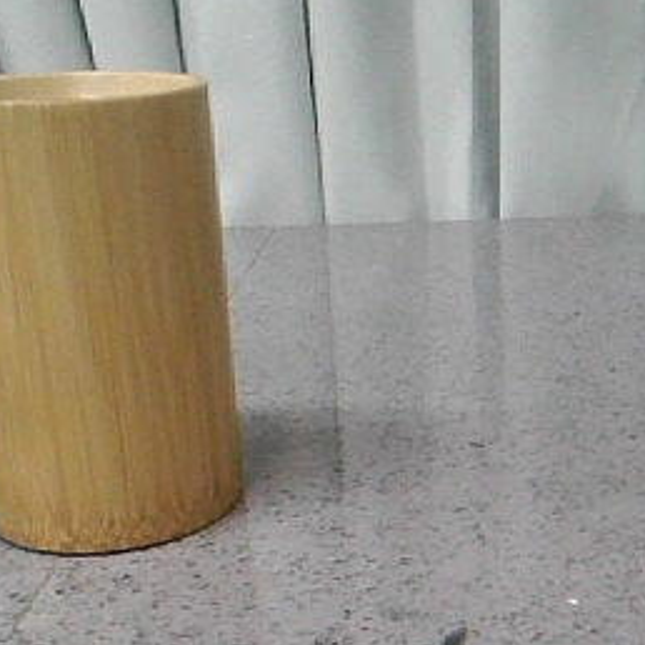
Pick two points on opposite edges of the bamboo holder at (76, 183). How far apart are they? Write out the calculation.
Real size ≈ 14.9 cm
Edges: (60, 73), (108, 551)
Size in pixels = sqrt((108 - 60)^2 + (551 - 73)^2) = 480 px
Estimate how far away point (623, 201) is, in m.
0.76
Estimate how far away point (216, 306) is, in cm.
36.6
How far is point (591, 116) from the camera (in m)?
0.73
